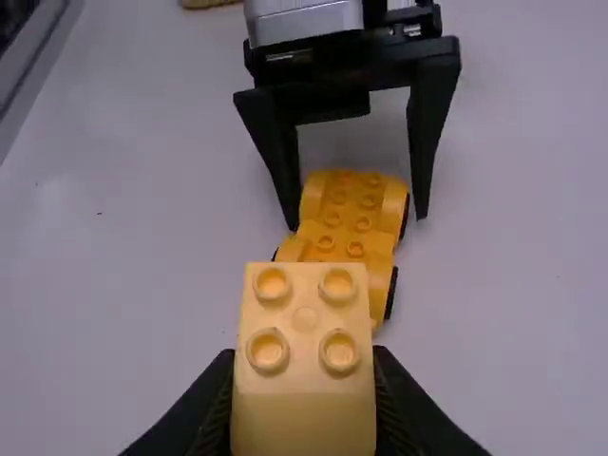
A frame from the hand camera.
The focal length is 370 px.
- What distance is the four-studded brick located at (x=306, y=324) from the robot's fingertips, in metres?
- 0.012 m
